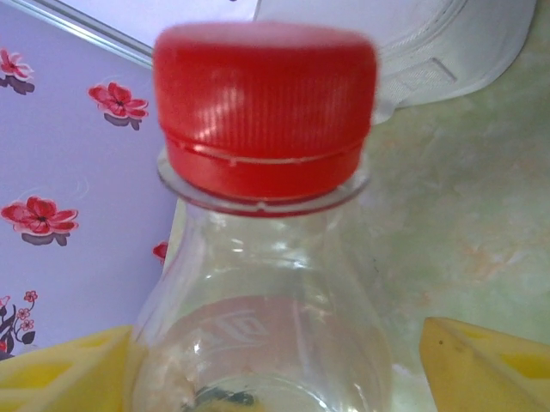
Operator: How far is pixel (79, 203) to pixel (459, 290)? [meters] Number only.
Robot: 0.665
Operator: farther from camera: pixel (426, 142) or pixel (524, 349)?
Robot: pixel (426, 142)
Operator: quick q: pixel (459, 290) farther from cam than pixel (79, 203)?
Robot: No.
Operator: What is the depth value of pixel (160, 202)? [meters] Number only.
Robot: 0.745
Operator: Is pixel (23, 61) or pixel (381, 247) the nearer one?
Robot: pixel (381, 247)
Operator: Any idea how far pixel (524, 349) is from pixel (23, 61)? [meters] Number only.
Robot: 0.794
